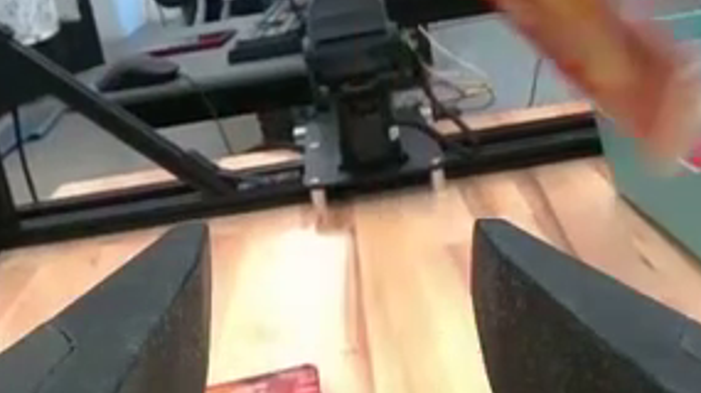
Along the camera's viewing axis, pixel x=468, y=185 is 70.0 cm out.
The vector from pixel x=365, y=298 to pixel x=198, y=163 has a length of 25.0 cm.
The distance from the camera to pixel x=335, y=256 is 61.1 cm.
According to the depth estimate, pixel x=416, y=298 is 53.5 cm from the camera.
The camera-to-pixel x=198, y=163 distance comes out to 72.1 cm.
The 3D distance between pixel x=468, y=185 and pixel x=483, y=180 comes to 1.5 cm.
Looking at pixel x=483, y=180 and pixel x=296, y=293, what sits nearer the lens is pixel x=296, y=293.
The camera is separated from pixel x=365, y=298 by 54.4 cm.
